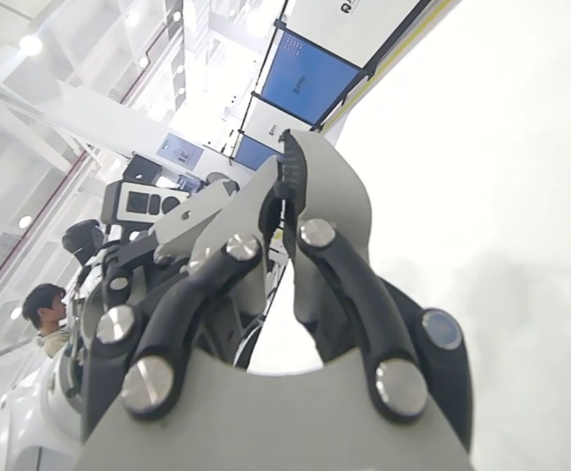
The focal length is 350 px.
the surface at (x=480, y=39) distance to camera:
12.7 inches.
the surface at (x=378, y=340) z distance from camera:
3.0 inches.
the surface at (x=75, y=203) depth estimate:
271.5 inches.
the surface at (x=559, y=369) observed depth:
6.7 inches.
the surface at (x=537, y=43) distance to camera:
9.5 inches.
